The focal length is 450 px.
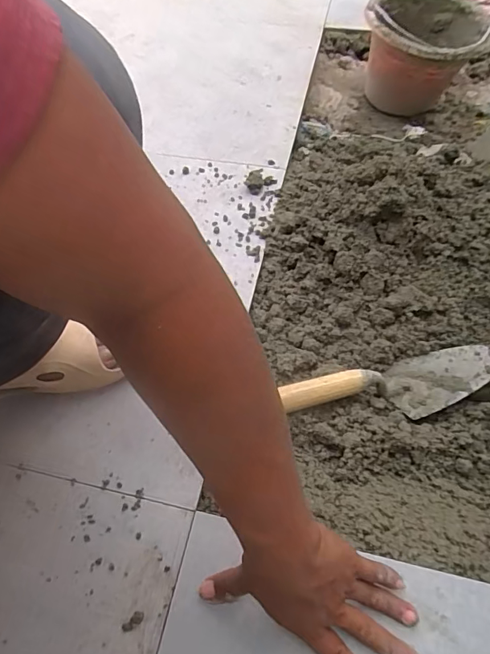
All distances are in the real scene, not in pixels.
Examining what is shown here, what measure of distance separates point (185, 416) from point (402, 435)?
0.35 m

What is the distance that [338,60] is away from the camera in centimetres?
112.4

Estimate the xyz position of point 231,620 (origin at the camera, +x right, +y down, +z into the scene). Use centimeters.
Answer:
(-1.3, 26.0, 38.8)

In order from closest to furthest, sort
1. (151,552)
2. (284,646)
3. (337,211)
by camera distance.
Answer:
1. (284,646)
2. (151,552)
3. (337,211)

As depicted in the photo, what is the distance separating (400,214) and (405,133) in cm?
40.8

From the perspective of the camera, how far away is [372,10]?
912 millimetres

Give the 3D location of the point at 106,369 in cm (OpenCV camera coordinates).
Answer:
(-16.2, 5.0, 51.3)

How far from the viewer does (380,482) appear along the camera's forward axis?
0.50 meters

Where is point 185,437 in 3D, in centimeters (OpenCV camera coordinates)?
(-3.5, 6.5, 26.0)

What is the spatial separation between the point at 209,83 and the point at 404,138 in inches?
16.39

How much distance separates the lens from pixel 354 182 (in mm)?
683

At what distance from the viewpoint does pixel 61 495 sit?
45.7cm

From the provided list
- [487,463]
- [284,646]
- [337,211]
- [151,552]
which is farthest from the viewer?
[337,211]

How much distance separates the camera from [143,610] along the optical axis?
396 mm

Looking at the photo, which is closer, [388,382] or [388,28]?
[388,382]

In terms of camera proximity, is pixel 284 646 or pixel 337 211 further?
pixel 337 211

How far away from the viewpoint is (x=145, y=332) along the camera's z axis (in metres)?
0.20

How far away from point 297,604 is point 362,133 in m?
0.91

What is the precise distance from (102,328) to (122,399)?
1.099 feet

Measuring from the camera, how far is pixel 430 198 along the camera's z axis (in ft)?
2.31

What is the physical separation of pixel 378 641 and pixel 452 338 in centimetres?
36.5

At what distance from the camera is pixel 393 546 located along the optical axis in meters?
0.43
